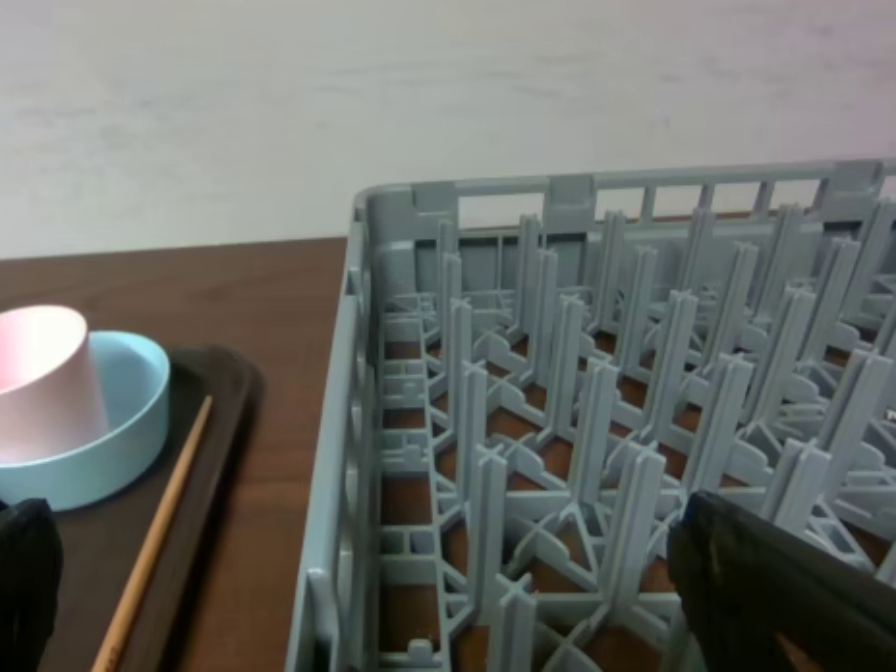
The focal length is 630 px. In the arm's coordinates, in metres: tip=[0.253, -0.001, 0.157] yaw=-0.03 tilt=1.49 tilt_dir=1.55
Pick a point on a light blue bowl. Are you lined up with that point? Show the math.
Light blue bowl: at (140, 421)
Going straight down, the gripper lands: below the image
Gap right in the image ≈ -0.125 m
Gap up in the image ≈ 0.190 m
Image right, in the arm's axes = (cos(yaw), sin(yaw)) = (cos(-0.03), sin(-0.03)) = (1.000, -0.030)
Image up, in the arm's axes = (-sin(yaw), cos(yaw)) = (0.030, 1.000)
Move = gap right · image right + gap up · image up = -0.125 · (1.000, -0.030) + 0.190 · (0.030, 1.000) = (-0.119, 0.194) m
Goal = tip + move = (0.253, -0.001) + (-0.119, 0.194) = (0.134, 0.193) m
Distance to move = √((-0.119)² + 0.194²) = 0.228 m
Lined up (within 0.02 m)? 0.228 ≥ 0.02, so no
